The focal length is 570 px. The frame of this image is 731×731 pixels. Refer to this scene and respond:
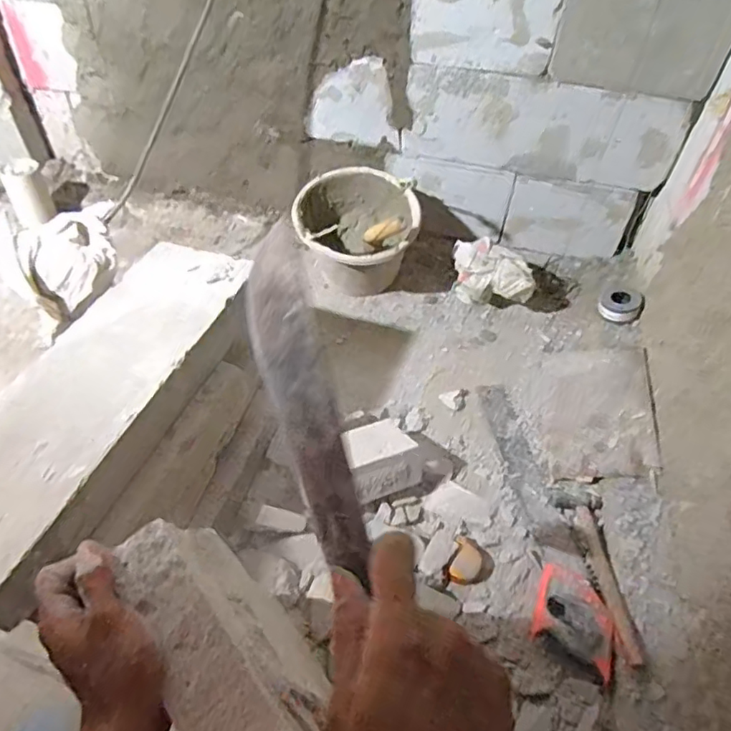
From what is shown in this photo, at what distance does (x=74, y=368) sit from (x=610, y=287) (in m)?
1.154

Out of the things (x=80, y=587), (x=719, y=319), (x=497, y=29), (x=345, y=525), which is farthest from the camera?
(x=497, y=29)

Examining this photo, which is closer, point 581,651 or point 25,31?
point 581,651

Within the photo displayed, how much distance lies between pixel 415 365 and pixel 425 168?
0.477 metres

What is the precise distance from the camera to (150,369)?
779mm

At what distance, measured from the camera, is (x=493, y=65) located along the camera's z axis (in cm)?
115.8

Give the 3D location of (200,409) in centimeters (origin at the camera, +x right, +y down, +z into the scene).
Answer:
(-24.1, 6.4, 83.3)

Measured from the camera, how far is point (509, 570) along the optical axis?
36.76 inches

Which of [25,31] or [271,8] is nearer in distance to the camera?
[271,8]

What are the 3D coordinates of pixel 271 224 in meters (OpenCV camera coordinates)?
(-0.242, -0.362, 1.473)

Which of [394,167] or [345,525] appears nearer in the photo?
[345,525]

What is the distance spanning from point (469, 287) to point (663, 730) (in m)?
0.855

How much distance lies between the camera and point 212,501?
889 mm

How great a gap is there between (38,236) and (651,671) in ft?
3.930

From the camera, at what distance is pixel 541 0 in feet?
3.467

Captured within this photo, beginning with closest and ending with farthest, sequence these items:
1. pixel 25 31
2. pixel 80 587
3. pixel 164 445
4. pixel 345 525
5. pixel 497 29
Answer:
1. pixel 345 525
2. pixel 80 587
3. pixel 164 445
4. pixel 497 29
5. pixel 25 31

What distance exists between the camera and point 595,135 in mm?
1213

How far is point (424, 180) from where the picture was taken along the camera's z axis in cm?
135.3

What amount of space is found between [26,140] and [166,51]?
0.482m

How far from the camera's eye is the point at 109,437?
2.317ft

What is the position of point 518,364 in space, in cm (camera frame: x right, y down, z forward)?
(33.3, -0.2, 124.5)

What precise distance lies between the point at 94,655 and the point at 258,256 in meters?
1.189

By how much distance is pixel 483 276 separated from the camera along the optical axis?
1.265 metres
